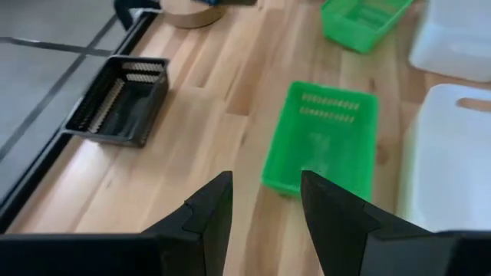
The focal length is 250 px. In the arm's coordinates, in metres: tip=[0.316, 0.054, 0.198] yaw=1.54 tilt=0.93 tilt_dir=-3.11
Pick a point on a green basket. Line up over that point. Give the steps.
Green basket: at (322, 138)
Going straight down, the gripper lands at: (274, 256)
Offset right in the picture ~ 0.079 m
Offset up in the picture ~ 0.154 m
Picture right, in the arm's axes = (cos(yaw), sin(yaw)) = (cos(1.54), sin(1.54)) = (0.031, 1.000)
Picture up, in the arm's axes = (-sin(yaw), cos(yaw)) = (-1.000, 0.031)
Move = offset right * picture right + offset up * picture up = 0.079 * (0.031, 1.000) + 0.154 * (-1.000, 0.031) = (-0.152, 0.084) m
New position = tip + move = (0.316, 0.054) + (-0.152, 0.084) = (0.164, 0.138) m
Length of the move = sqrt((-0.152)**2 + 0.084**2) = 0.174 m
Lined up before the move (within 0.02 m)? 0.174 >= 0.02, so no
